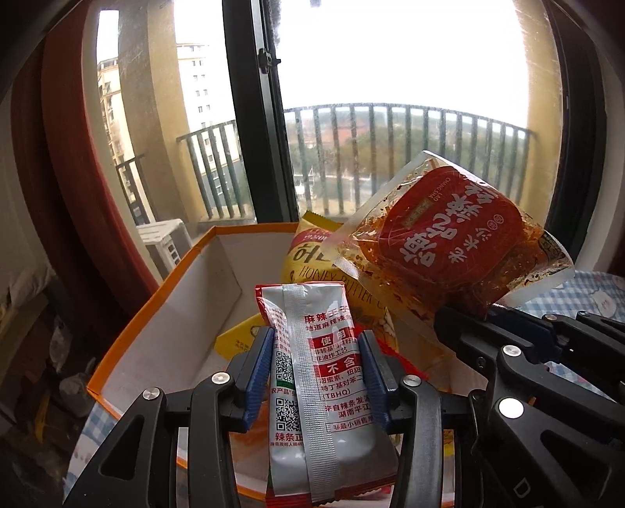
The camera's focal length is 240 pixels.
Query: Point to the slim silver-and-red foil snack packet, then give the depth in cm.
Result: (313,391), 9.8 centimeters
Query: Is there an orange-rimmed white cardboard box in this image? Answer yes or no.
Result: yes
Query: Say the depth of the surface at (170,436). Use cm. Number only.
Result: 5.5
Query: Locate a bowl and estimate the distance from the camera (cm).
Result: no bowl in view
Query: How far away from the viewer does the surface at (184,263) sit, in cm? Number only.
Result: 22.4
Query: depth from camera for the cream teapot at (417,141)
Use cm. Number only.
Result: not in view
